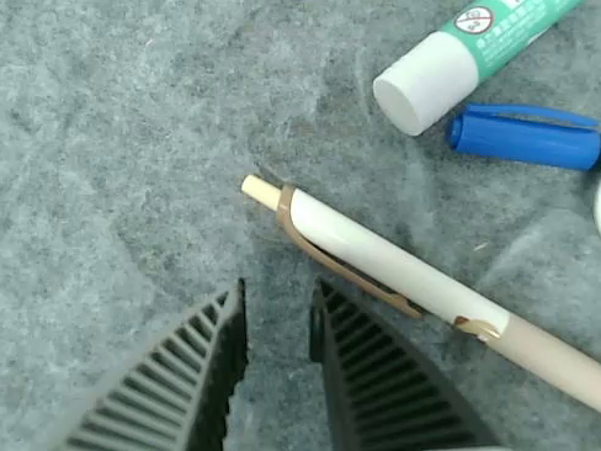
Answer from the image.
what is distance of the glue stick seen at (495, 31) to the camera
around 15.8 centimeters
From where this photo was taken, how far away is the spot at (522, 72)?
around 17.5 centimeters
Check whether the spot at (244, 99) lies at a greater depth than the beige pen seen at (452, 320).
yep
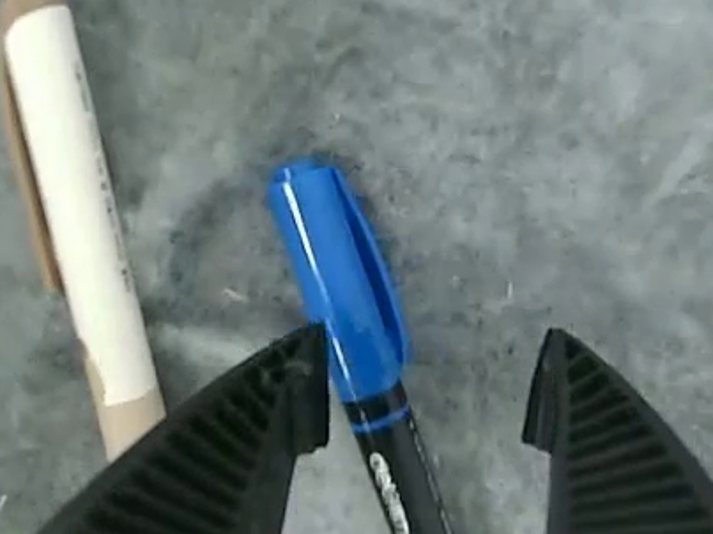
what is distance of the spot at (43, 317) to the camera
around 14.6 centimeters
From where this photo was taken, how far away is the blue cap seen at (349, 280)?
around 13.3 centimeters
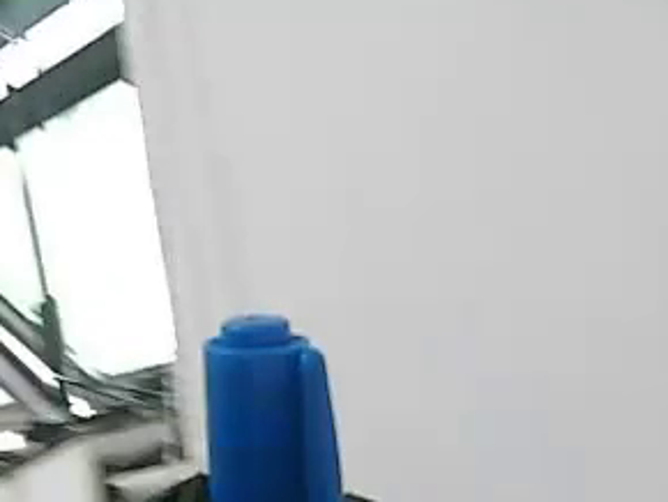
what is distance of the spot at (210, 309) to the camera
around 74.1 centimeters
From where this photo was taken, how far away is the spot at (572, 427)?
around 54.5 centimeters
